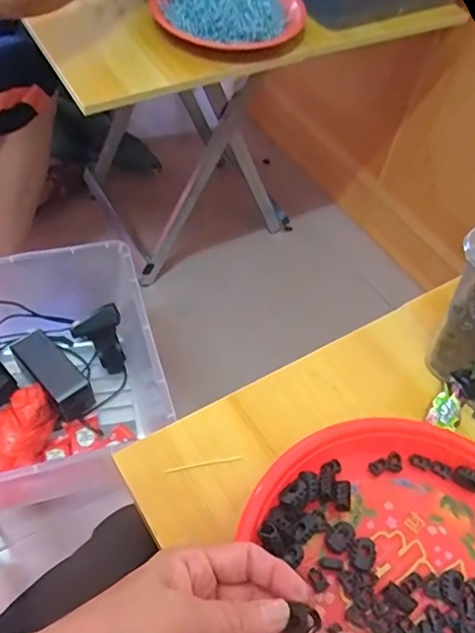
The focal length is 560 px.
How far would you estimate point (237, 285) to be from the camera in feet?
4.349

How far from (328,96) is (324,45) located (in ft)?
2.232

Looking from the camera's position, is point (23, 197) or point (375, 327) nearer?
point (375, 327)

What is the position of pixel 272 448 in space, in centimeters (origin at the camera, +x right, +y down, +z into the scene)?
(2.7, 10.4, 43.5)

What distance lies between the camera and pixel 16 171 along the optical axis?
923 mm

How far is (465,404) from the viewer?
46.9cm

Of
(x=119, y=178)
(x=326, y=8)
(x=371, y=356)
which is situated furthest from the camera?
(x=119, y=178)

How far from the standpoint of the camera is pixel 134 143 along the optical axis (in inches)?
53.92

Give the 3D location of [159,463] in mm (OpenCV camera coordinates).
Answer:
(-58, 108, 405)

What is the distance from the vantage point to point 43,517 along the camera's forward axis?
34.12 inches

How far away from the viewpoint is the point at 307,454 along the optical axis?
0.406 meters

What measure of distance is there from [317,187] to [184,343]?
2.254ft

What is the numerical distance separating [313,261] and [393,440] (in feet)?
3.119

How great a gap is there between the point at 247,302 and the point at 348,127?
576mm

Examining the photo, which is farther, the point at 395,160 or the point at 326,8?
the point at 395,160

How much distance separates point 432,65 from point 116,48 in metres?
0.573

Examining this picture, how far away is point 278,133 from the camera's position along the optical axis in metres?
1.538

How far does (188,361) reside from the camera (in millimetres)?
1308

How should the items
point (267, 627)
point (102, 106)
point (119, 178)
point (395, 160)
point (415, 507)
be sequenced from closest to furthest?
point (267, 627), point (415, 507), point (102, 106), point (395, 160), point (119, 178)

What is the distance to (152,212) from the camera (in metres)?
1.493

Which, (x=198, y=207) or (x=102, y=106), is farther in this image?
(x=198, y=207)

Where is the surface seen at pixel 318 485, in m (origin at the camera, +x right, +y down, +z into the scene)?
(0.059, 0.123, 0.402)

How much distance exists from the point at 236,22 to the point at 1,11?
282mm
